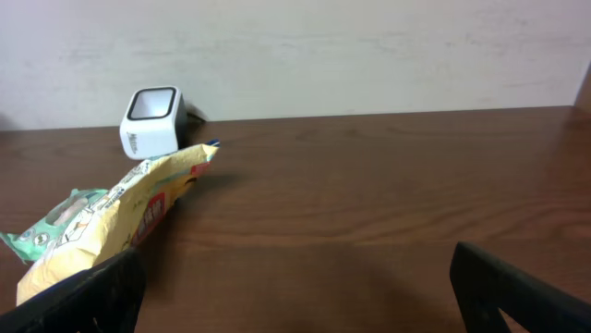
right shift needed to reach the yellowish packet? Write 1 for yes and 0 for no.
0
